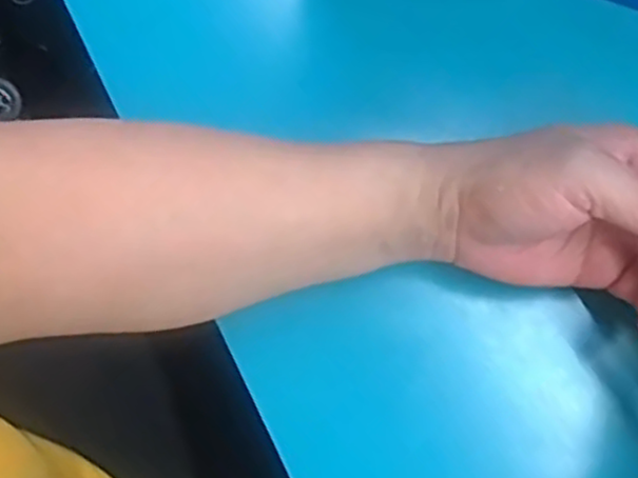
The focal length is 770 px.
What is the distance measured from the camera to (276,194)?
30.7cm

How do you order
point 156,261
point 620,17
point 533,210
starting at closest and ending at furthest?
point 533,210 < point 156,261 < point 620,17

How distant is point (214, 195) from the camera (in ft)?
0.993

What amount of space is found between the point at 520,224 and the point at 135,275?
0.501 ft

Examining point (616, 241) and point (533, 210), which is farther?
point (616, 241)

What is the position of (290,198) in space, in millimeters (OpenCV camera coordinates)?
(-11, -17, 308)

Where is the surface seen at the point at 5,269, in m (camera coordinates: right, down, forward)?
(-0.116, 0.010, 0.302)

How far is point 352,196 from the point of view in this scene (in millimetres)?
308

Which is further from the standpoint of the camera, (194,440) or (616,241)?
(194,440)

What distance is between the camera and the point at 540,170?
279 millimetres

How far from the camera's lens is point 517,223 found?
0.288 metres

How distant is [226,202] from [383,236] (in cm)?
6.4

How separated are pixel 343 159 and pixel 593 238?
11.0cm

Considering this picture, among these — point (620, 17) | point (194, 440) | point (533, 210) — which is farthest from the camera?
point (194, 440)

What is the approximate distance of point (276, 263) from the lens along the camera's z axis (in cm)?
31.8

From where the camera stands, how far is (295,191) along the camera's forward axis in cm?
30.8

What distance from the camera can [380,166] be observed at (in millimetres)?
309

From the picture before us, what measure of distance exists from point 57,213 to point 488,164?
164 millimetres

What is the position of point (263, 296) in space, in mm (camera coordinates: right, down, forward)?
(-23, 24, 335)

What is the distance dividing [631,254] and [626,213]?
2.00 inches

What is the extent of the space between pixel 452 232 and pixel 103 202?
0.136 m

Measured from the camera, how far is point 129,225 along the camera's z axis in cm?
30.3
